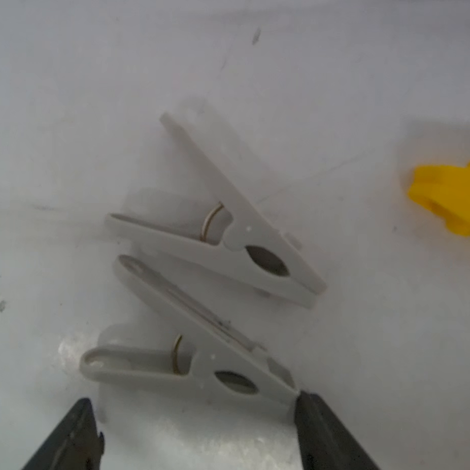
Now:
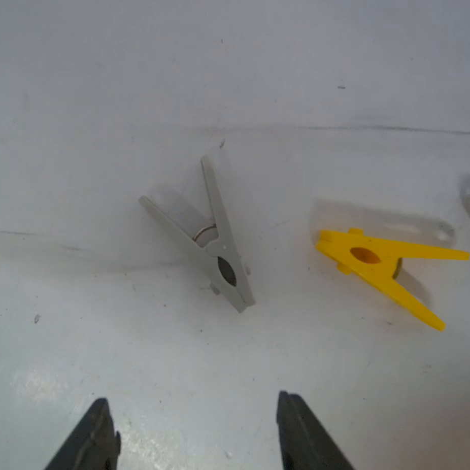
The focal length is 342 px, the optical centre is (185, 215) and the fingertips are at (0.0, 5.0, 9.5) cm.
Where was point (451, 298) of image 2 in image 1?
out of view
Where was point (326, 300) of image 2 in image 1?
[425, 277]
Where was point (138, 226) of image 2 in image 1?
[134, 172]
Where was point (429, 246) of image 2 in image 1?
out of view
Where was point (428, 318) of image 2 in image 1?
out of view
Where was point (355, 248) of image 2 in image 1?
out of view
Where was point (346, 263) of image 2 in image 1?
[466, 218]
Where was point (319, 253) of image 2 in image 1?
[413, 203]
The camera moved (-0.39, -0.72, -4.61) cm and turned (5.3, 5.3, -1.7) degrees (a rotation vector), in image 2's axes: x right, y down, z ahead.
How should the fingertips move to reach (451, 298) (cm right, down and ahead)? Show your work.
Match in image 1: out of view, so can't triangulate
Estimated depth ≈ 14.1 cm
Right of the camera ≈ 11.0 cm
Down from the camera ≈ 3.2 cm
Offset = (right, down, depth) - fingertips = (11.0, 3.2, 14.1) - (0.0, 5.0, 9.5) = (11.0, -1.8, 4.6) cm
Between the fingers? no
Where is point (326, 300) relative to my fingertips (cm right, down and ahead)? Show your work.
Match in image 1: (425, 277)
Lens distortion: small
Without the rotation = (425, 277) rotated by (-5.3, -5.3, 1.7) degrees = (383, 312)
Parallax in x = 383 - 326 = 57 px
Pixels from centre = 383 - 185 = 198 px
Depth = (focal length × move right - pixels from centre × move ahead) / parallax = (342 × (-0.39) - 198 × (-4.61)) / 57 = (-133.38 - (-912.78)) / 57 = 779.4 / 57 = 13.7 cm
Right of the camera ≈ 5.6 cm
Down from the camera ≈ 3.2 cm
Offset = (right, down, depth) - fingertips = (5.6, 3.2, 13.7) - (0.0, 5.0, 9.5) = (5.6, -1.8, 4.2) cm
Between the fingers? no
